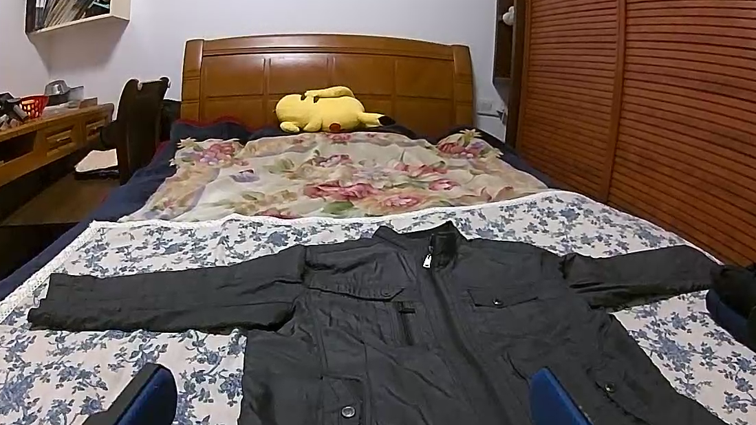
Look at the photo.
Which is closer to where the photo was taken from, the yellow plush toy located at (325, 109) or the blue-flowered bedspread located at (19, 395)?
The blue-flowered bedspread is closer to the camera.
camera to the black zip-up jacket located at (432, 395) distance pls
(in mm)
405 millimeters from the camera.
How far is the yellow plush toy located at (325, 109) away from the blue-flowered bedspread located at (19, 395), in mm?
It comes to 1590 millimeters.
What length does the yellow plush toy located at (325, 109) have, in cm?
Approximately 37.6 centimeters.
